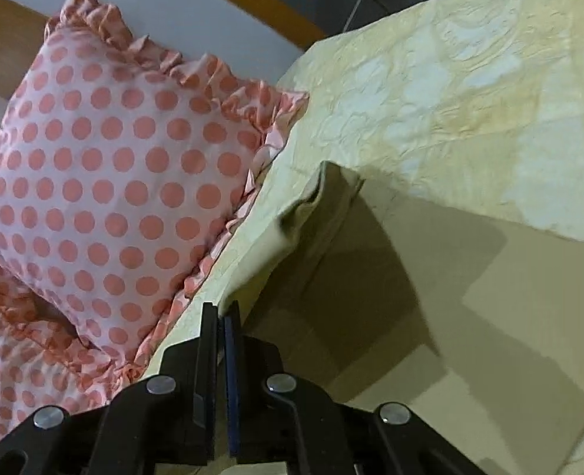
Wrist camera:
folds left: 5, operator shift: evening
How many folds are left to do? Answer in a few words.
5 folds left

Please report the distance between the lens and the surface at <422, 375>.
139 millimeters.

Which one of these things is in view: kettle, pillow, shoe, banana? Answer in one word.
Pillow

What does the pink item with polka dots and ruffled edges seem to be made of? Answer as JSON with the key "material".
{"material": "fabric"}

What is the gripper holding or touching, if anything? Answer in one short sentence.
The gripper is at a raised fold of tan cloth.

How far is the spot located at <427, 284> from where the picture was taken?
162 millimeters.

